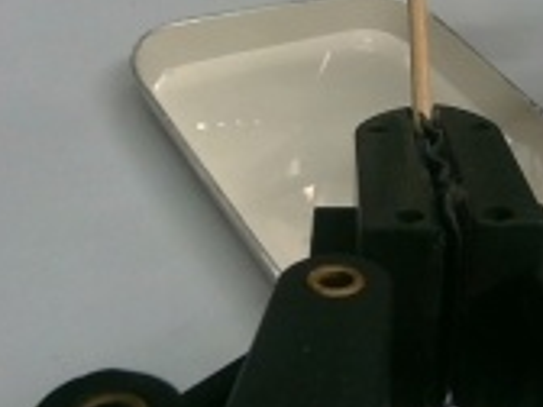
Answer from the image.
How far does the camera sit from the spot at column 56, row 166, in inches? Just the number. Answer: 9.8
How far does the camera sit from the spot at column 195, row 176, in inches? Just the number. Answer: 10.1
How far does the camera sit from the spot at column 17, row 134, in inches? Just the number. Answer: 10.1
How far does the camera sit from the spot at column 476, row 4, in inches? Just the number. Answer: 14.9
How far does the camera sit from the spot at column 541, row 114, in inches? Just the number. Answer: 11.3
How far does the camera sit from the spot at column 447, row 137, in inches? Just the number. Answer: 3.9
